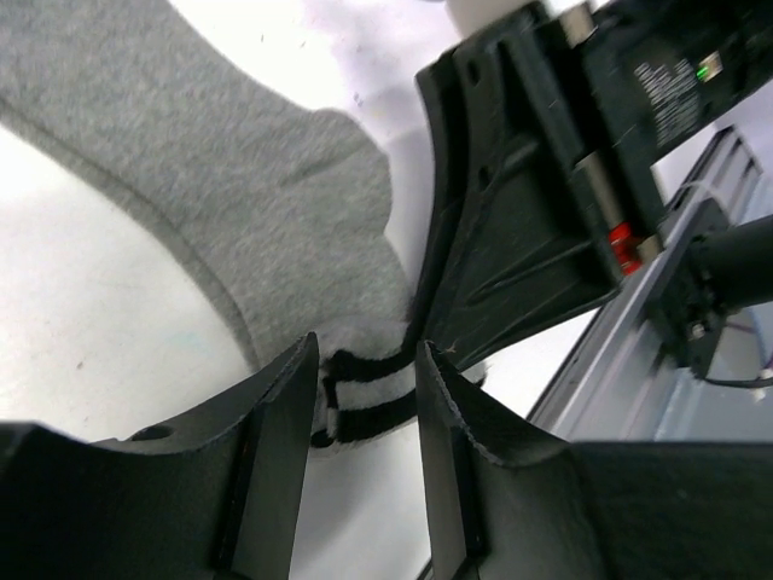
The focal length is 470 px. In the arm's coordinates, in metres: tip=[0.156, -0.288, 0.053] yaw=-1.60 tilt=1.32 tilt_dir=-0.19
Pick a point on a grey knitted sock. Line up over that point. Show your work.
Grey knitted sock: at (263, 192)
Going straight down, the gripper lands at: (308, 373)
Gap right in the picture ~ -0.028 m
Gap up in the picture ~ 0.069 m
Picture right, in the arm's axes = (cos(yaw), sin(yaw)) = (cos(-1.60), sin(-1.60)) = (-0.029, -1.000)
Picture up, in the arm's axes = (-sin(yaw), cos(yaw)) = (1.000, -0.029)
Move = gap right * picture right + gap up * picture up = -0.028 * (-0.029, -1.000) + 0.069 * (1.000, -0.029) = (0.070, 0.026) m
New position = tip + move = (0.156, -0.288) + (0.070, 0.026) = (0.226, -0.262) m
Length of the move = sqrt(0.070**2 + 0.026**2) = 0.075 m
Lined up before the move (within 0.02 m)? 0.075 >= 0.02, so no
